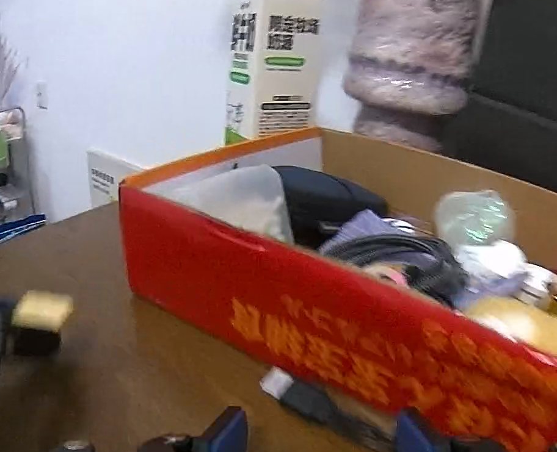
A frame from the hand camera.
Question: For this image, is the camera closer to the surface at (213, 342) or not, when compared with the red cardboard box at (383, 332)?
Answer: No

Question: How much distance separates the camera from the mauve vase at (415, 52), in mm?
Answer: 385mm

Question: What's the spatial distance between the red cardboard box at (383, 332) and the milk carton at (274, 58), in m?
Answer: 0.312m

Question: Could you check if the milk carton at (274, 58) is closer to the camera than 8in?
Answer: No

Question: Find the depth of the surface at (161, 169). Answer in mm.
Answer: 262mm

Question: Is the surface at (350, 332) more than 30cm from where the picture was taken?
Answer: No

